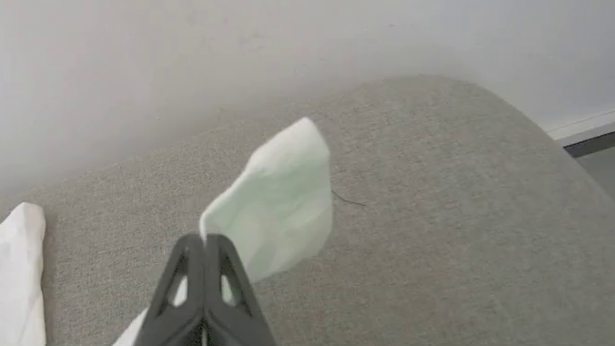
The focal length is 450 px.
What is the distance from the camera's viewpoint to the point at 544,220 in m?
0.26

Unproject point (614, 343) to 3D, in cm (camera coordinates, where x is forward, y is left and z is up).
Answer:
(22.1, -13.2, -7.5)

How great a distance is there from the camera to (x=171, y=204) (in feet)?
0.89

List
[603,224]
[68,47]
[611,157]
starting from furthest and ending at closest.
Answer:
[611,157] > [68,47] > [603,224]

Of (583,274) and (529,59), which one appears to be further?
(529,59)

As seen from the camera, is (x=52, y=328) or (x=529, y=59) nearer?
(x=52, y=328)

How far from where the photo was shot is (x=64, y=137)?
372 millimetres

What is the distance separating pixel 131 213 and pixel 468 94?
247mm

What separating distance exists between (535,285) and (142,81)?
30.4cm

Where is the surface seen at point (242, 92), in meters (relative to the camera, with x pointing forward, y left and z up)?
(0.414, 0.060, 0.074)

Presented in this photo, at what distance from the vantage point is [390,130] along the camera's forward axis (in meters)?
0.31

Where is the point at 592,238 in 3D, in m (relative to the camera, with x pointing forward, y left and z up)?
(0.259, -0.142, -0.034)

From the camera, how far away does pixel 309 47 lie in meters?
0.40

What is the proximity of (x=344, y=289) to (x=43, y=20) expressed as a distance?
271 millimetres

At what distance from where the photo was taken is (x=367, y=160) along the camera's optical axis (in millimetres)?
288

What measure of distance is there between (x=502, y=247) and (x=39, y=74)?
1.094 feet

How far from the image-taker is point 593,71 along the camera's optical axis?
57.9 cm

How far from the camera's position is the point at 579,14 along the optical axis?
495mm

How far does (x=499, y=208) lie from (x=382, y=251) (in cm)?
7.1

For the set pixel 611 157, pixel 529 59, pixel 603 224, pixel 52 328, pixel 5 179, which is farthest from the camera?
pixel 611 157

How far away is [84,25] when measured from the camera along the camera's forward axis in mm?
306

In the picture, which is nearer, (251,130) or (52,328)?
(52,328)

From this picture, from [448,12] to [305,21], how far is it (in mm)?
135
